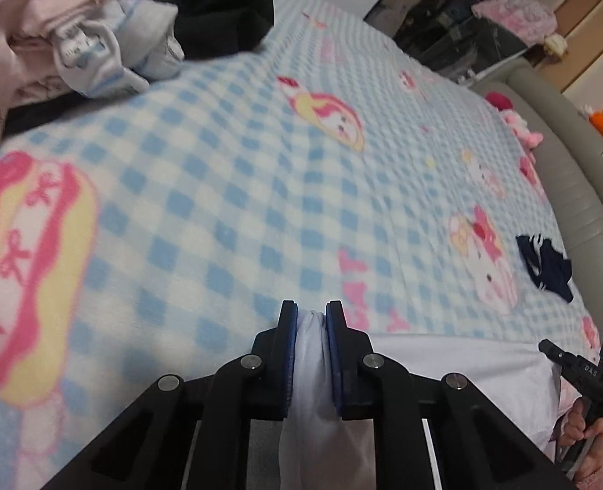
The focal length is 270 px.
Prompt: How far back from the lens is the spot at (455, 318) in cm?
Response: ~22.4 centimetres

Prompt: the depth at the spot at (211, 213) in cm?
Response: ~14.2 centimetres

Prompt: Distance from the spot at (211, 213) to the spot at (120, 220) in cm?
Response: ~5.0 centimetres

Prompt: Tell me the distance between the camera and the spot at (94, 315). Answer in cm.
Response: ~8.2 centimetres

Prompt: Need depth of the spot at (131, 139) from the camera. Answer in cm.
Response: ~12.6 centimetres

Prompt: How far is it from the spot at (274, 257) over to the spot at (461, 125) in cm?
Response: ~79.5 centimetres

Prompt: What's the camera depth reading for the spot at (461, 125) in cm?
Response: ~65.5 centimetres

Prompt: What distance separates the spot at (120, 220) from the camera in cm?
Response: ~10.7 centimetres

